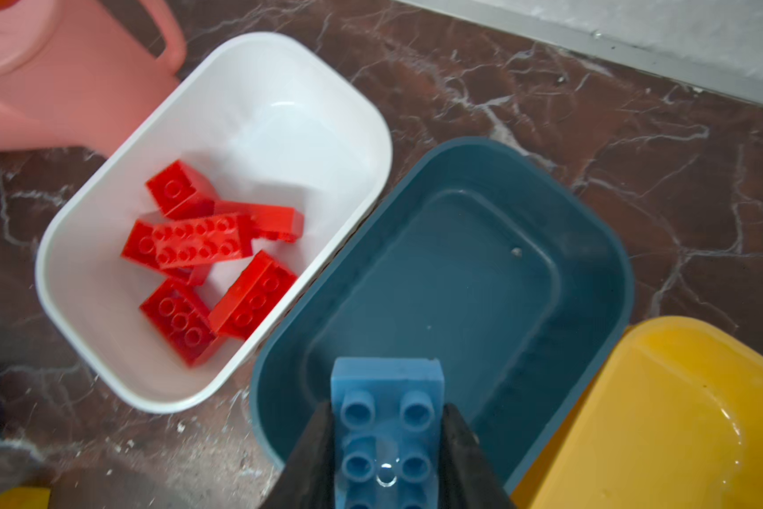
Taking its longest dimension, the white container @ (x=286, y=138) measures about 25 centimeters.
As far as I can tell, the teal container @ (x=481, y=274) is 25 centimeters from the camera.
Relative to the camera, the white container @ (x=286, y=138) sits at a depth of 28 centimeters.
The scene depth at the blue studded rectangular brick @ (x=386, y=393) is 8 centimeters.
